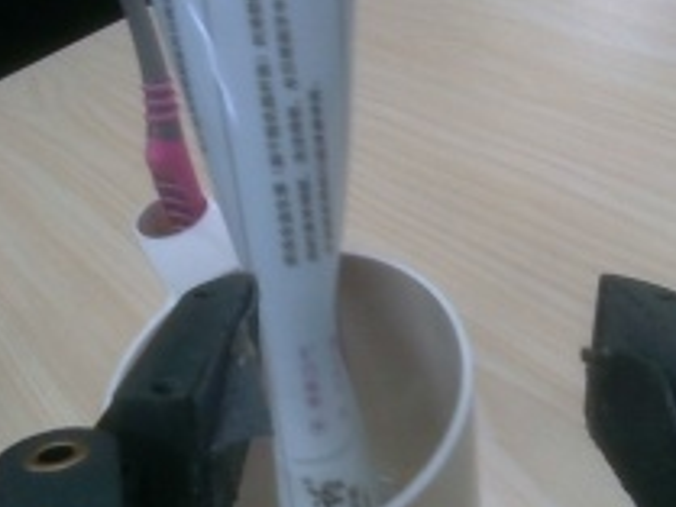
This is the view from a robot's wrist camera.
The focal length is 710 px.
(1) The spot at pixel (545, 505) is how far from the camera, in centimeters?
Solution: That's 20.9 centimeters.
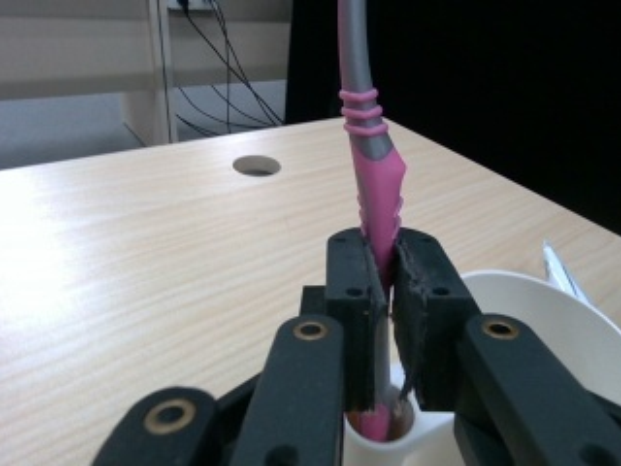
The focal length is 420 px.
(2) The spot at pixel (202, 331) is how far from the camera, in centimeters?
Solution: That's 26.0 centimeters.
